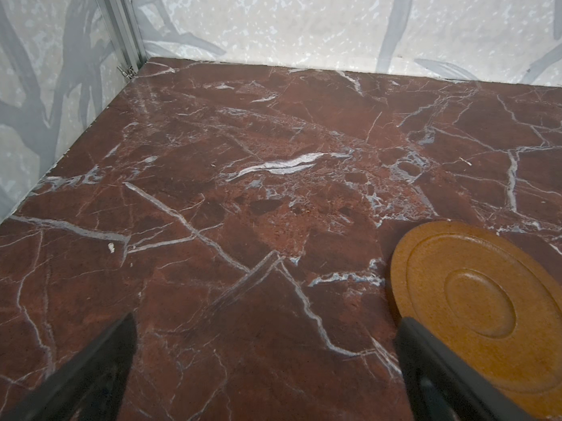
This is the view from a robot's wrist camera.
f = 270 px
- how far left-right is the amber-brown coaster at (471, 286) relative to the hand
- Right: 5.4 inches.
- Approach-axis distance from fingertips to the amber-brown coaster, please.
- Approx. 2.6 inches.
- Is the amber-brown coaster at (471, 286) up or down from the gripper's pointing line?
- Down.
